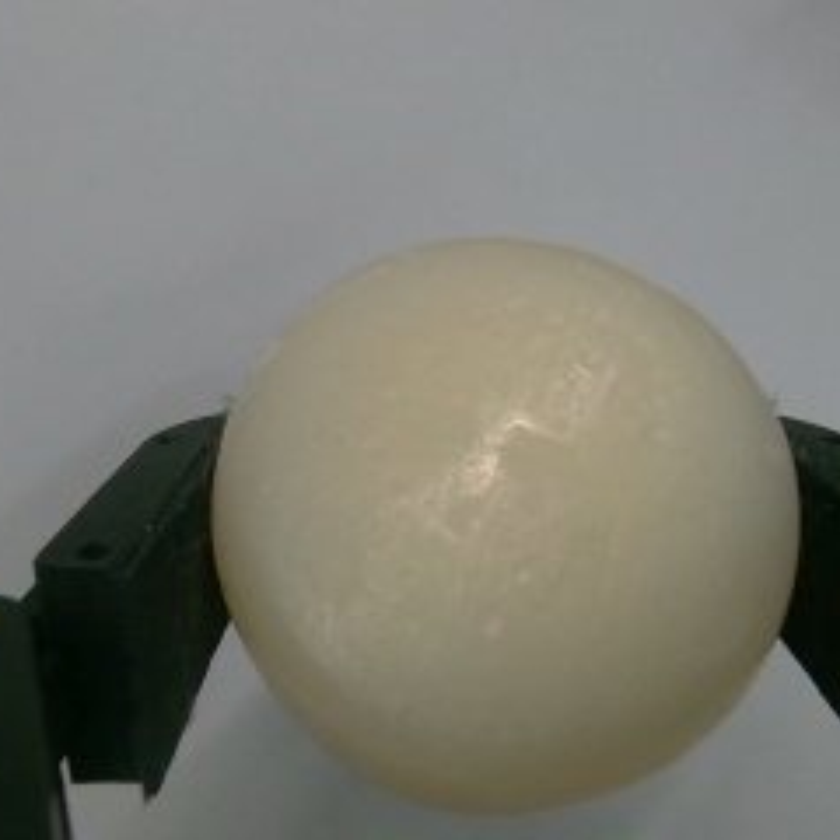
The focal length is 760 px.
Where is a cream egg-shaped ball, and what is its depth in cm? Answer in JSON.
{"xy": [505, 481], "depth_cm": 7.1}
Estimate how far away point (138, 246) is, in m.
0.204
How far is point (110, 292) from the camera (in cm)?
19.7
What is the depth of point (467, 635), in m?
0.067
